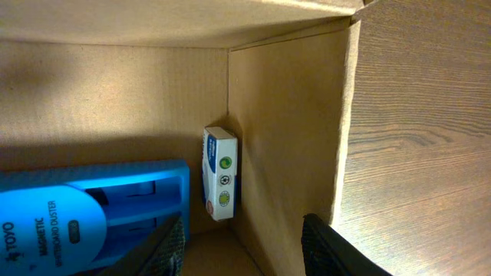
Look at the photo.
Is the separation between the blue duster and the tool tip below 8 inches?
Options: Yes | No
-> Yes
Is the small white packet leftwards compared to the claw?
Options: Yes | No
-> Yes
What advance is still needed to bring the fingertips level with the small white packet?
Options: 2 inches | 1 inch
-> 2 inches
